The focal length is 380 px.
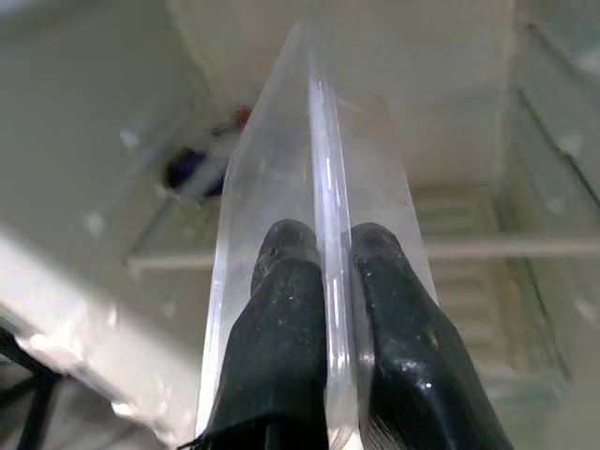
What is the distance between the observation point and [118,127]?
34.2 centimetres

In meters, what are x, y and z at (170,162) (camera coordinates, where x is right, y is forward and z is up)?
(-0.136, 0.399, 0.061)

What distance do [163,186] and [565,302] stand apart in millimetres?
390

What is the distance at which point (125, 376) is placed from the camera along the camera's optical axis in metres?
0.337

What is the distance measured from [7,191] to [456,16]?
407 mm

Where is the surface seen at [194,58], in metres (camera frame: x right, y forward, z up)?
(-0.122, 0.445, 0.192)

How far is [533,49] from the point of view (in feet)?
1.094

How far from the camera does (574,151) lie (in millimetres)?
280

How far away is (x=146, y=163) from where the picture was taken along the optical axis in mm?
371

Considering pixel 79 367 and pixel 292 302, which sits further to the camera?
pixel 79 367

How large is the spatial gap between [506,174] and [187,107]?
38.3 cm

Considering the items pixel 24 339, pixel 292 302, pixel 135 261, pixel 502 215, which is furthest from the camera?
pixel 502 215

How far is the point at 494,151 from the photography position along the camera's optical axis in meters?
0.448

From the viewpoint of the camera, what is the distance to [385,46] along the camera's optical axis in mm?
393

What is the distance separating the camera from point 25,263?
0.259 m

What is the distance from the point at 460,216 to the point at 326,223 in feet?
1.393

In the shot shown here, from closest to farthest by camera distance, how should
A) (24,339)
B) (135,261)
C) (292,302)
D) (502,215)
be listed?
1. (292,302)
2. (24,339)
3. (135,261)
4. (502,215)

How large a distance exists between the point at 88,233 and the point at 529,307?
416 millimetres

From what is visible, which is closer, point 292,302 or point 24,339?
point 292,302

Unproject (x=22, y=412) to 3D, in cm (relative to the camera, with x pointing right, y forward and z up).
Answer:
(-73.2, 100.0, -51.0)

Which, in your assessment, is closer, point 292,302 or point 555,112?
point 292,302

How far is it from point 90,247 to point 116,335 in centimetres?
8.2

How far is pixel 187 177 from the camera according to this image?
1.211 ft
